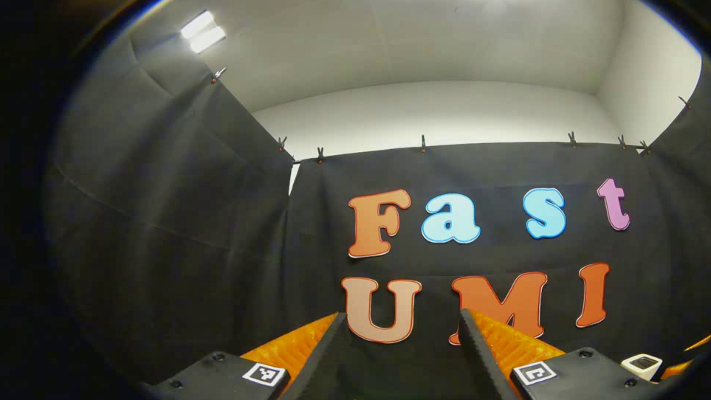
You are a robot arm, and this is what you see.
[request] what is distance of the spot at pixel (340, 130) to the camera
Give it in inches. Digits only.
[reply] 87.5
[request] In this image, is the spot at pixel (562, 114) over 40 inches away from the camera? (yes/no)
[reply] Yes
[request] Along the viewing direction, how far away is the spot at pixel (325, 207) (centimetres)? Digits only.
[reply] 106.0
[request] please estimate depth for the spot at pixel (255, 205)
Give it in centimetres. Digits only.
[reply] 91.1
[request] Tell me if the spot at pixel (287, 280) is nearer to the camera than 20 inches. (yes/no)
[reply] No
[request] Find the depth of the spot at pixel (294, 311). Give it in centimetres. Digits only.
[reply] 86.3
